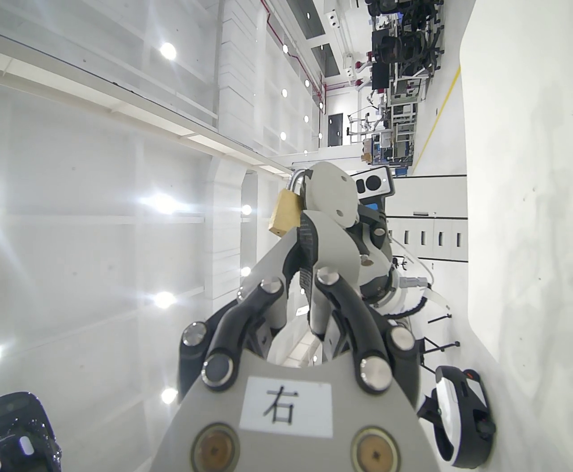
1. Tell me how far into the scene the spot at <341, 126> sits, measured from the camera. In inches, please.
Roughly 257.3 in
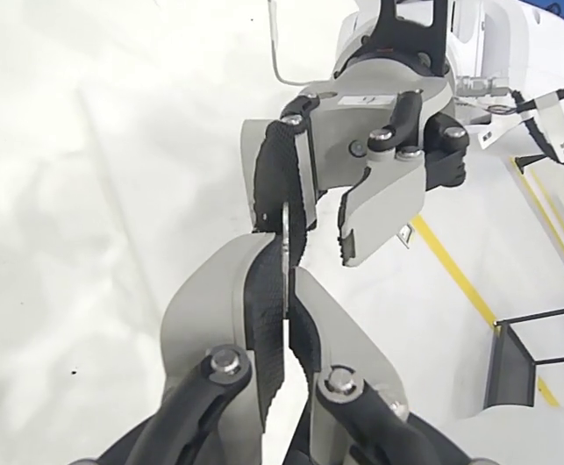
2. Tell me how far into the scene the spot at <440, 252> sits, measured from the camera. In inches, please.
Roughly 84.3 in
